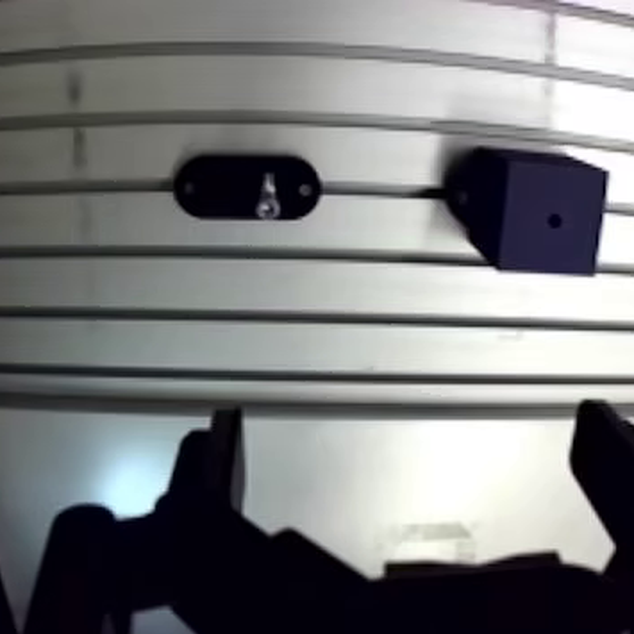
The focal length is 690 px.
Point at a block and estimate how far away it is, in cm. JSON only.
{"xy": [536, 209], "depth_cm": 42.5}
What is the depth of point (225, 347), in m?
0.537
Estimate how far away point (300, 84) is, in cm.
46.0
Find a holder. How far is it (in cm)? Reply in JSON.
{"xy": [206, 188], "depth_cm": 47.1}
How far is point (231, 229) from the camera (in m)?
0.500
